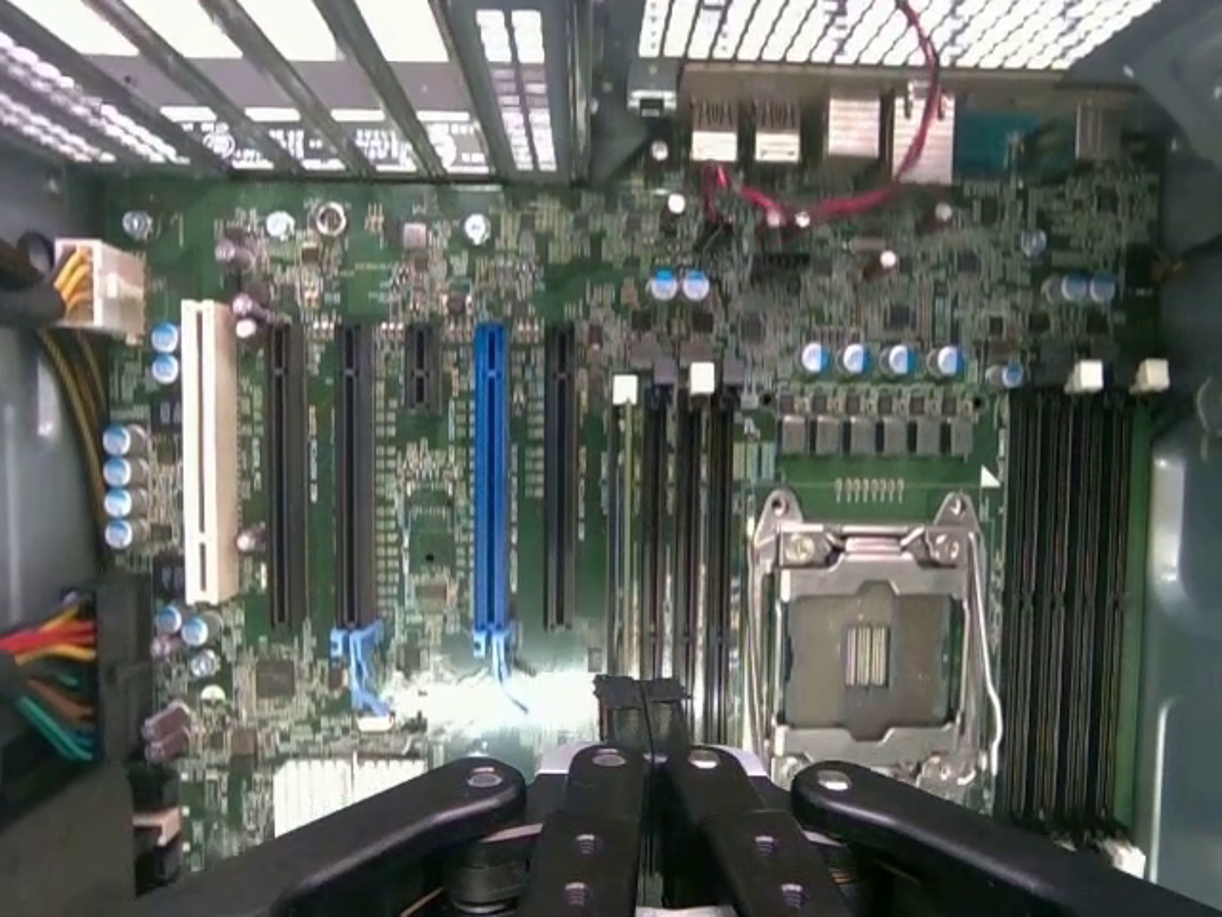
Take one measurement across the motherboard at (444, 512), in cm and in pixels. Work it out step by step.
Real span ≈ 26.9 cm
Edge pixels: (114, 525), (1009, 490)
Apparent span = √((1009 - 114)² + (525 - 490)²) = 896 px
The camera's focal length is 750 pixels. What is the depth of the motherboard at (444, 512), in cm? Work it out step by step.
Distance from the camera = focal length × real span / apparent span = 750 × 26.9 / 896 = 22.5 cm
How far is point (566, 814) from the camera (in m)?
0.091
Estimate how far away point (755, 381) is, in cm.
22.9
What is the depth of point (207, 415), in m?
0.210
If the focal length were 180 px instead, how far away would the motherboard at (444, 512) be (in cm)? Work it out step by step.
Distance from the camera = focal length × real span / apparent span = 180 × 26.9 / 896 = 5.4 cm
